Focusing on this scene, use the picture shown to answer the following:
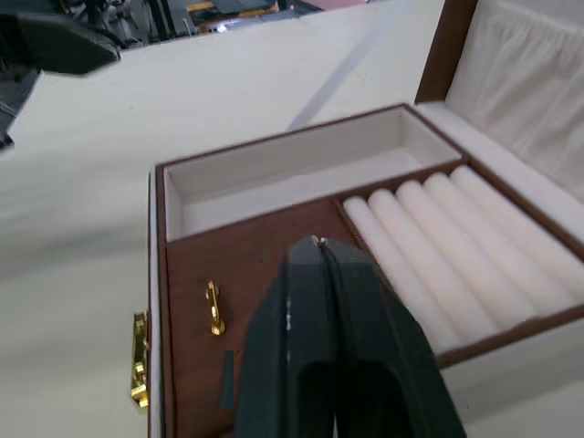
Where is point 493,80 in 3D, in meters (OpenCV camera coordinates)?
(0.110, -0.075, 0.190)

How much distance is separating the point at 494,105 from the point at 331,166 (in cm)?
9.7

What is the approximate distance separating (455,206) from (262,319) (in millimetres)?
122

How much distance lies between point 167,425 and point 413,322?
0.081 metres

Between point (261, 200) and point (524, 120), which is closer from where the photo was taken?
point (524, 120)

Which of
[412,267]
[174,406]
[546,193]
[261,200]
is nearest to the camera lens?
[174,406]

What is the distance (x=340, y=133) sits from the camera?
0.721ft

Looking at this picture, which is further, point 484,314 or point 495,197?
point 495,197

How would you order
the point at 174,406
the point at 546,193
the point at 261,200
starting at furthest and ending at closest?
the point at 261,200
the point at 546,193
the point at 174,406

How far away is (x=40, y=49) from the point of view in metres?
0.180

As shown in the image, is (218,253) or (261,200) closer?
(218,253)

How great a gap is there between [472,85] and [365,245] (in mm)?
131

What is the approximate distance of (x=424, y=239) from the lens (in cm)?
14.6

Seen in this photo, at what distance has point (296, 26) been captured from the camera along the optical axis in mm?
559

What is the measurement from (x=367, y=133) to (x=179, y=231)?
0.128m

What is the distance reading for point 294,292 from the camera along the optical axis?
0.067 m

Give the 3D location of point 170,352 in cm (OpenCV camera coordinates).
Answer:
(-4.1, 4.6, 12.0)

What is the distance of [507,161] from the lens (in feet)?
0.590

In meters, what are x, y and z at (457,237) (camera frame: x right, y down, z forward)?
(0.068, 0.008, 0.144)

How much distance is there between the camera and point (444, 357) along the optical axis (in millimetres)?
108

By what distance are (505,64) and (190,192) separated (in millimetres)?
188

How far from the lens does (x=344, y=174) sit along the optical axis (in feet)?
0.755

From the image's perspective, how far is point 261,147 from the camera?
213mm
